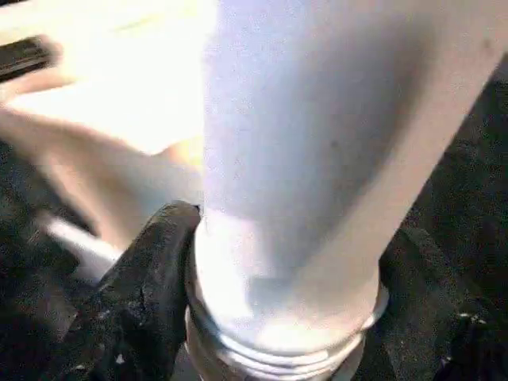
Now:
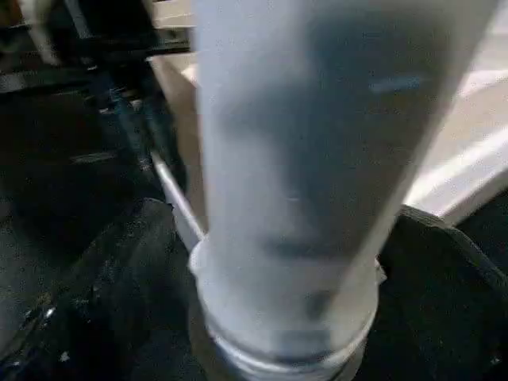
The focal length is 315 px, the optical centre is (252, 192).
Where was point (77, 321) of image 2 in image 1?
on the gripper
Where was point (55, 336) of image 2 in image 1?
on the gripper
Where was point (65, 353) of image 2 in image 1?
on the gripper
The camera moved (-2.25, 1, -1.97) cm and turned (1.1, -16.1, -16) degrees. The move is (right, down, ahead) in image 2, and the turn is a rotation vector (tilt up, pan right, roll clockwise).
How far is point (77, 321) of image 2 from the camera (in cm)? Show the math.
Same point in image 1: it moves with the camera, so can't triangulate
Estimated depth: about 5.3 cm
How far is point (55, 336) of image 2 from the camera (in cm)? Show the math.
Same point in image 1: it moves with the camera, so can't triangulate
Estimated depth: about 4.9 cm
